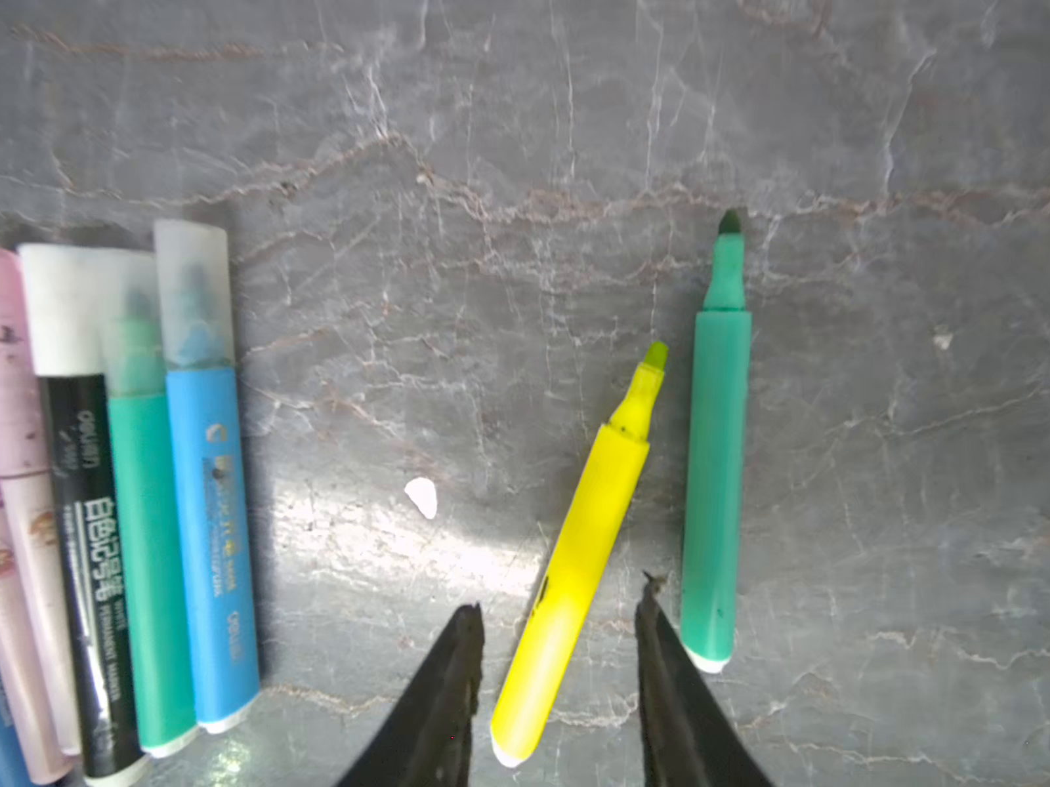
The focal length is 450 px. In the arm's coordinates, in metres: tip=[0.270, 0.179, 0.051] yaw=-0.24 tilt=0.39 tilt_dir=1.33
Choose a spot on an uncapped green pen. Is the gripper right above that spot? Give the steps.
Uncapped green pen: pixel (717, 477)
Where the gripper would land: (549, 560)
Error right in the picture: about 0.046 m
Error up in the picture: about 0.023 m
Picture right, in the arm's axes = (cos(yaw), sin(yaw)) = (cos(-0.24), sin(-0.24)) = (0.971, -0.238)
Picture up, in the arm's axes = (-sin(yaw), cos(yaw)) = (0.238, 0.971)
Move = error right * picture right + error up * picture up = 0.046 * (0.971, -0.238) + 0.023 * (0.238, 0.971) = (0.050, 0.011) m
New position = tip + move = (0.270, 0.179) + (0.050, 0.011) = (0.320, 0.190) m
Distance to move = sqrt(0.050^2 + 0.011^2) = 0.051 m
Lined up (within 0.02 m)? 0.051 >= 0.02, so no
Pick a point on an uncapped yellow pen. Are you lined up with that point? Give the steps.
Uncapped yellow pen: pixel (579, 552)
Where the gripper would land: (549, 560)
Error right in the picture: about 0.009 m
Error up in the picture: about 0.003 m
Picture right, in the arm's axes = (cos(yaw), sin(yaw)) = (cos(-0.24), sin(-0.24)) = (0.971, -0.238)
Picture up, in the arm's axes = (-sin(yaw), cos(yaw)) = (0.238, 0.971)
Move = error right * picture right + error up * picture up = 0.009 * (0.971, -0.238) + 0.003 * (0.238, 0.971) = (0.009, 0.001) m
New position = tip + move = (0.270, 0.179) + (0.009, 0.001) = (0.279, 0.180) m
Distance to move = sqrt(0.009^2 + 0.001^2) = 0.009 m
Lined up (within 0.02 m)? 0.009 < 0.02, so yes
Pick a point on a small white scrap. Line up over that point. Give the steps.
Small white scrap: pixel (422, 496)
Where the gripper would land: (549, 560)
Error right in the picture: about -0.038 m
Error up in the picture: about 0.014 m
Picture right, in the arm's axes = (cos(yaw), sin(yaw)) = (cos(-0.24), sin(-0.24)) = (0.971, -0.238)
Picture up, in the arm's axes = (-sin(yaw), cos(yaw)) = (0.238, 0.971)
Move = error right * picture right + error up * picture up = -0.038 * (0.971, -0.238) + 0.014 * (0.238, 0.971) = (-0.034, 0.023) m
New position = tip + move = (0.270, 0.179) + (-0.034, 0.023) = (0.236, 0.202) m
Distance to move = sqrt((-0.034)^2 + 0.023^2) = 0.041 m
Already lined up (within 0.02 m)? 0.041 >= 0.02, so no
